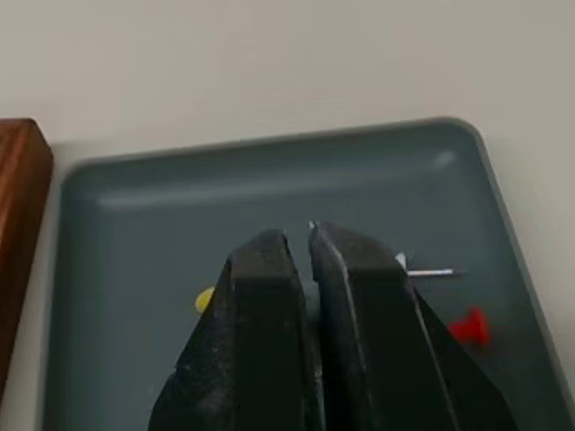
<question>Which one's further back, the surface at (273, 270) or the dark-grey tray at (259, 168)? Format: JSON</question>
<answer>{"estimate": "dark-grey tray at (259, 168)"}</answer>
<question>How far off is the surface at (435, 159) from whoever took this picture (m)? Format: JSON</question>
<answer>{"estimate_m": 0.168}</answer>
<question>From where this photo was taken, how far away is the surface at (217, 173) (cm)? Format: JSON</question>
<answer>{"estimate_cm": 16.6}</answer>
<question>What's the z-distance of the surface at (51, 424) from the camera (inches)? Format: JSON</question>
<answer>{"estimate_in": 5.3}</answer>
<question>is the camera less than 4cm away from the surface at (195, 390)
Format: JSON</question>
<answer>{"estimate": false}</answer>
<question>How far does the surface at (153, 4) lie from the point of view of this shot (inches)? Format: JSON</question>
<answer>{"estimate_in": 8.3}</answer>
